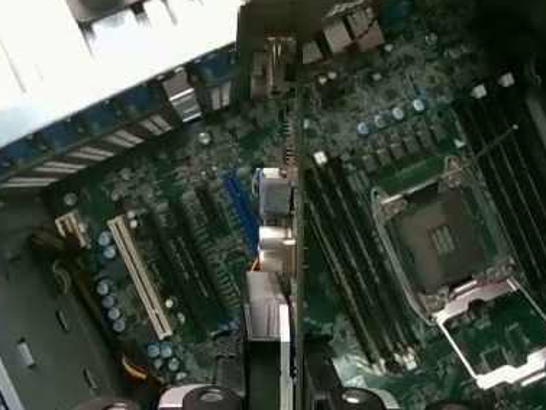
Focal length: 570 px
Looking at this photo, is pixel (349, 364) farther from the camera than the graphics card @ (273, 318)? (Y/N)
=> Y
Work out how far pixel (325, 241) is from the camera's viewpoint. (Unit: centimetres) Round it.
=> 39
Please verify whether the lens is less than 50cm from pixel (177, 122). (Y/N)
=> Y
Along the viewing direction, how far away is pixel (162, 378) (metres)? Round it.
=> 0.38
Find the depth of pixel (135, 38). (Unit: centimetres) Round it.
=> 40
